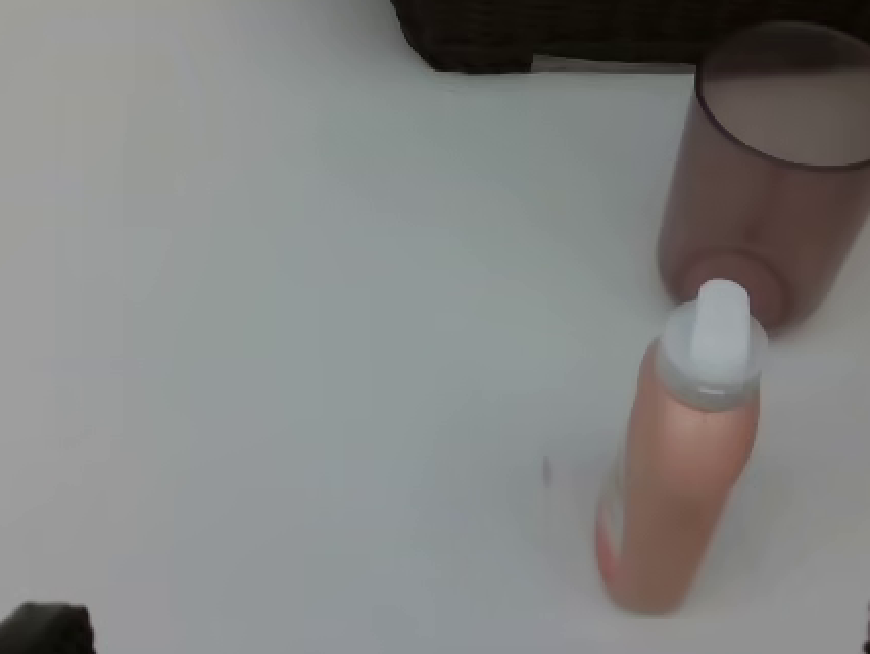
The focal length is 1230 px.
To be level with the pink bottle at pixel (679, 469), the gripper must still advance 19 centimetres.
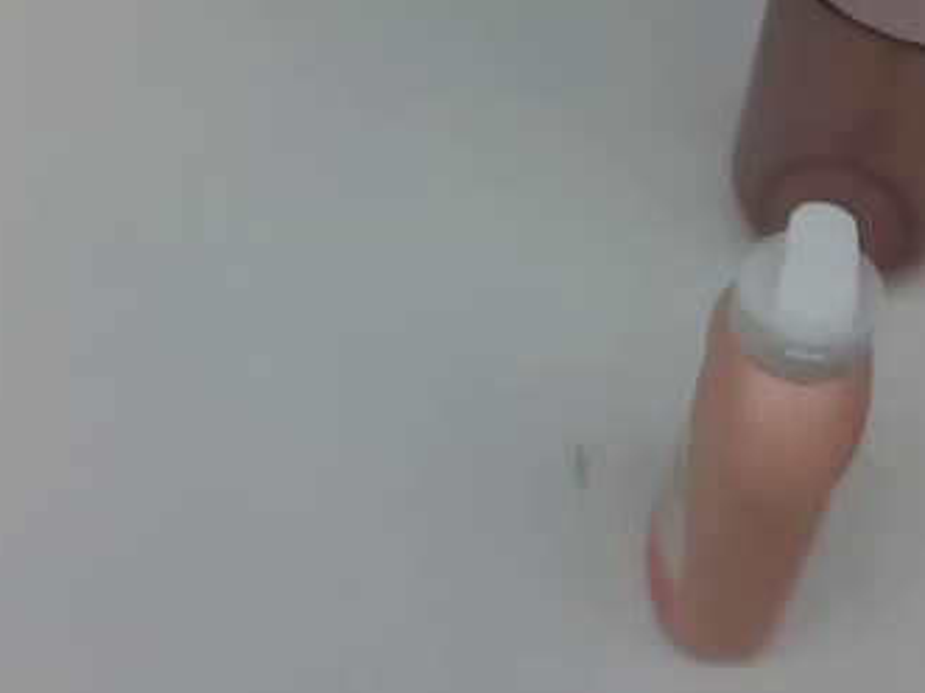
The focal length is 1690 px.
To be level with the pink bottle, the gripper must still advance 19 centimetres.
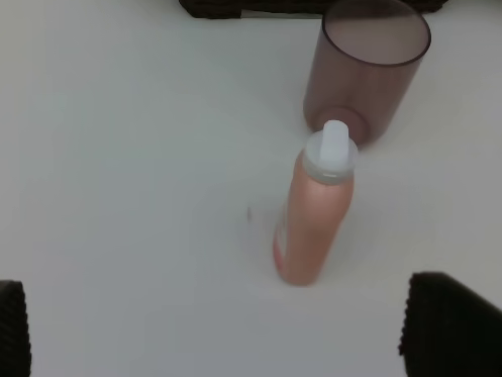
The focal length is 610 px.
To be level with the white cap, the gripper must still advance 19 centimetres.
